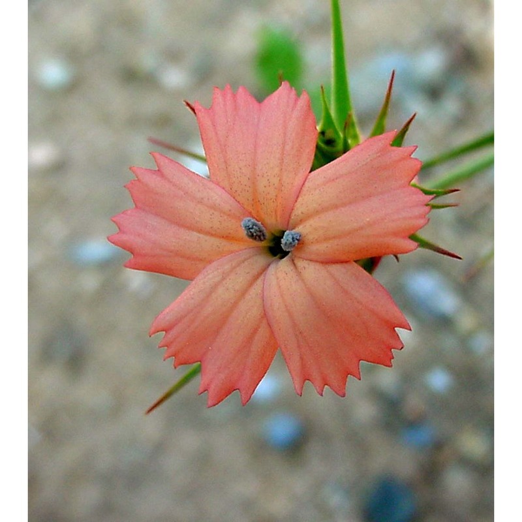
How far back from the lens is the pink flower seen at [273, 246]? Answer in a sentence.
In camera coordinates, the pink flower seen at [273, 246] has a depth of 7.4 cm.
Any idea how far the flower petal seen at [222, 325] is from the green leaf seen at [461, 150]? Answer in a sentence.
As the crow flies, the flower petal seen at [222, 325] to the green leaf seen at [461, 150] is 3.7 cm.
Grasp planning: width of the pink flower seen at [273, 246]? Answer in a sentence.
A gripper closing on the pink flower seen at [273, 246] needs an opening of about 2.3 cm.
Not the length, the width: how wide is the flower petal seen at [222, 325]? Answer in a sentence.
The span of the flower petal seen at [222, 325] from edge to edge is 0.9 cm.
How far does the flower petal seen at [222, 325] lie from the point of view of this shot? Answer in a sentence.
The flower petal seen at [222, 325] sits 7.1 cm from the camera.
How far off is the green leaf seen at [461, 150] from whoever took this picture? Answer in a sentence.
The scene depth at the green leaf seen at [461, 150] is 9.5 cm.
